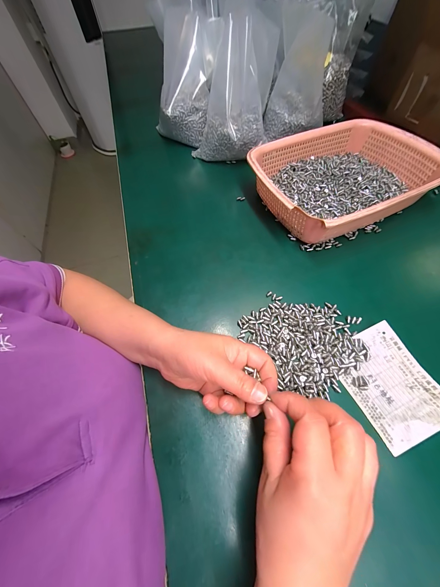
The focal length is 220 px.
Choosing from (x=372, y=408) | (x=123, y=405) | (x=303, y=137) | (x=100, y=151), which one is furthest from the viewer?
(x=100, y=151)

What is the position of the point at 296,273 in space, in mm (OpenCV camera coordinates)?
(117, -33, 346)

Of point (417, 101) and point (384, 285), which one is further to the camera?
point (417, 101)

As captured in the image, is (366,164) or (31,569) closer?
(31,569)

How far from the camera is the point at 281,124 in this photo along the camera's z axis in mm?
452

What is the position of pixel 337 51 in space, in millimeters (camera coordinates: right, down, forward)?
(252, -524, 451)

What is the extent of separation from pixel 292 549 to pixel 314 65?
0.616 metres

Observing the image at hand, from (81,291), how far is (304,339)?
0.291 meters

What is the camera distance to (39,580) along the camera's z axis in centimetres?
13.4

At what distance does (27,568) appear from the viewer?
5.22 inches

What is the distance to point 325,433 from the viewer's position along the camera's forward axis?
0.164m

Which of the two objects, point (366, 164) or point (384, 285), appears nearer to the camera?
point (384, 285)

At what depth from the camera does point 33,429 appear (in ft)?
0.519

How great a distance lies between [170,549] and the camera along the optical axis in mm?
208

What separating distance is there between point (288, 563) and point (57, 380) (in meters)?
0.202

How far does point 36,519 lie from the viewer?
14.3 cm

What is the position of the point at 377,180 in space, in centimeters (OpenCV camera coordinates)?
(28.5, -20.6, 39.9)

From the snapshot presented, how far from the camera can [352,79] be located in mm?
547

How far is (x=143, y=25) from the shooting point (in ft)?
3.310

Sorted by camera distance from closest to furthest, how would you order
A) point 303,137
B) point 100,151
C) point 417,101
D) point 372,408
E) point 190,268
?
point 372,408
point 190,268
point 303,137
point 417,101
point 100,151

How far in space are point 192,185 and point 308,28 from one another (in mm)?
368

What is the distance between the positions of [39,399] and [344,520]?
221mm

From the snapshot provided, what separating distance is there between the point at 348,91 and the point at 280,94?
25.7 centimetres
